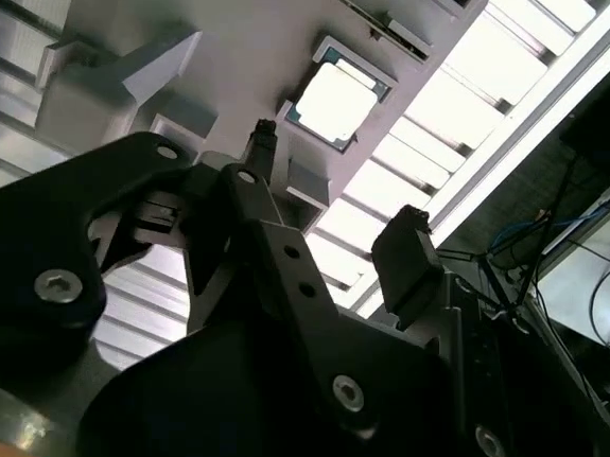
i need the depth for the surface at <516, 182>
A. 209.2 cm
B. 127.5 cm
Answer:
B
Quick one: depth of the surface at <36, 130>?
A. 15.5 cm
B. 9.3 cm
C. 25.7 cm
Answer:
A
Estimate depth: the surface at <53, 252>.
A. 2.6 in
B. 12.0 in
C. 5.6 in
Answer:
A
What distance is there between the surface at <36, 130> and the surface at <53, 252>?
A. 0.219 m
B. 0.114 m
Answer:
B
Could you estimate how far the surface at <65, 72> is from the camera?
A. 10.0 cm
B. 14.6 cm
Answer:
B
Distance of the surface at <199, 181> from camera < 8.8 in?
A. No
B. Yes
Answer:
B
